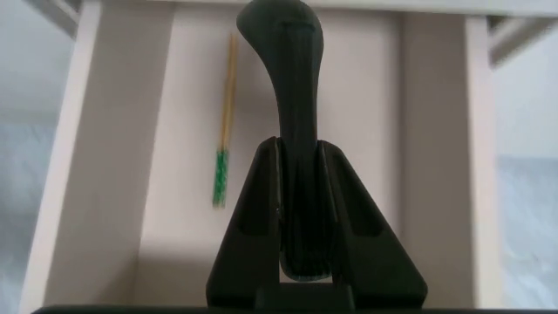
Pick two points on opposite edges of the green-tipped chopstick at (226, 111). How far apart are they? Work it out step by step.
Actual size: about 23.9 cm
Opposite edges: (218, 207), (234, 34)
Size in pixels = sqrt((234 - 218)^2 + (207 - 34)^2) = 174 px
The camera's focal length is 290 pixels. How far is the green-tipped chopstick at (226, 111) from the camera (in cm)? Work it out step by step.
Distance from the camera = focal length * actual size / size in pixels = 290 * 23.9 / 174 = 39.8 cm
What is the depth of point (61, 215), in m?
0.23
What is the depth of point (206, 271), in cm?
35.3
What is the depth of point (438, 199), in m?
0.27
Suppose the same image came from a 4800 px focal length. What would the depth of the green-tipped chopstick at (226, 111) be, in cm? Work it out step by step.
Distance from the camera = focal length * actual size / size in pixels = 4800 * 23.9 / 174 = 659.3 cm
